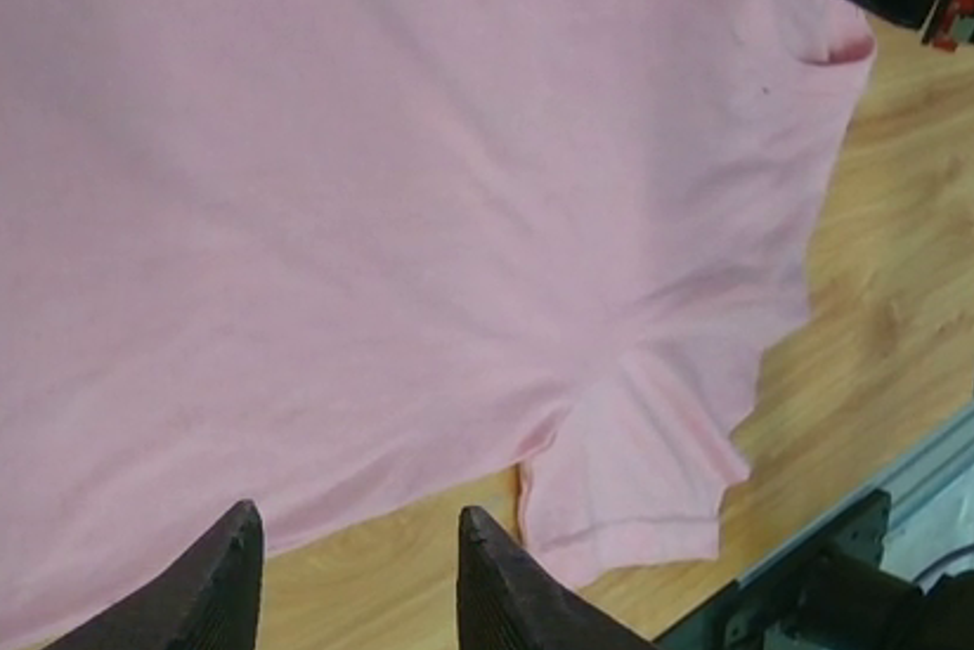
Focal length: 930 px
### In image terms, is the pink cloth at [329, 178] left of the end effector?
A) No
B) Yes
B

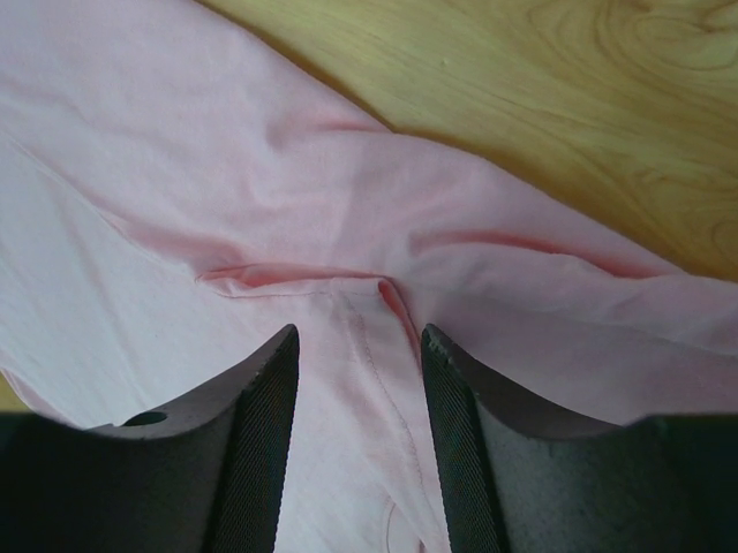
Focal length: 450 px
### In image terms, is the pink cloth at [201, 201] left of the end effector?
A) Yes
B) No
A

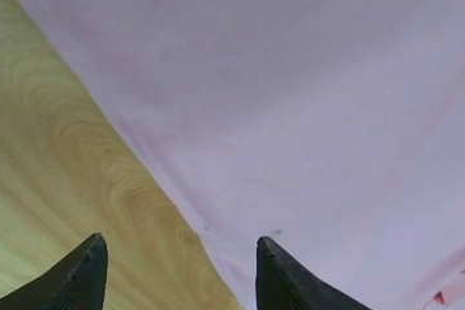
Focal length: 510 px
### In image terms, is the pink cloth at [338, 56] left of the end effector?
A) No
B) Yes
A

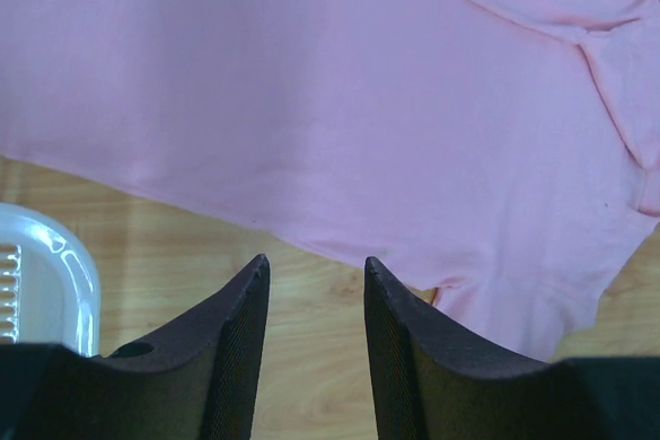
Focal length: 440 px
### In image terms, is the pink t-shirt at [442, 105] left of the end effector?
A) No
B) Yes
A

